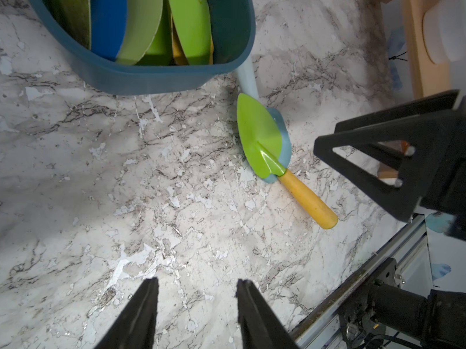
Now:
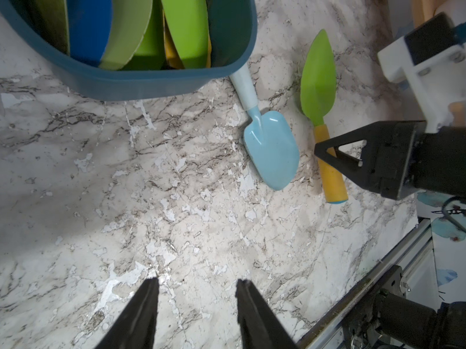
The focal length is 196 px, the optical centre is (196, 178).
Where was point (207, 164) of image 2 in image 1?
[209, 156]
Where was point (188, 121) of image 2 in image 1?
[191, 116]
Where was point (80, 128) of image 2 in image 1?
[95, 120]
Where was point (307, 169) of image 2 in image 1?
[304, 163]
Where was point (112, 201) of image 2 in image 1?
[122, 187]
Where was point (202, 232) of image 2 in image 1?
[205, 219]
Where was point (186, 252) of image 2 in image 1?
[190, 236]
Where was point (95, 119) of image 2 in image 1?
[108, 112]
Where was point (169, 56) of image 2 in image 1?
[175, 54]
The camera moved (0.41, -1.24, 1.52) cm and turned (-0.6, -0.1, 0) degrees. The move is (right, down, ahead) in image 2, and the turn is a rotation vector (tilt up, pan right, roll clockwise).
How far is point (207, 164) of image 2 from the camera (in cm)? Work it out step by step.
Same point in image 1: (209, 156)
Lens distortion: small
Without the rotation = (209, 156) rotated by (0.6, 0.1, 0) degrees = (209, 154)
Disparity in y = 154 - 164 = -10 px
Pixels from centre = 154 - 178 = -24 px
Depth = (focal length × move down - pixels from centre × move ahead) / disparity = (196 × (-1.24) - (-24) × 1.52) / (-10) = (-243.04 - (-36.48)) / (-10) = -206.56 / (-10) = 20.7 cm
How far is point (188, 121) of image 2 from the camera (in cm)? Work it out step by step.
Same point in image 1: (191, 116)
Lens distortion: small
Without the rotation = (191, 116) rotated by (0.6, 0.1, 0) degrees = (191, 114)
Disparity in y = 114 - 121 = -7 px, too small to triangulate
Estimated depth ≈ 20.2 cm
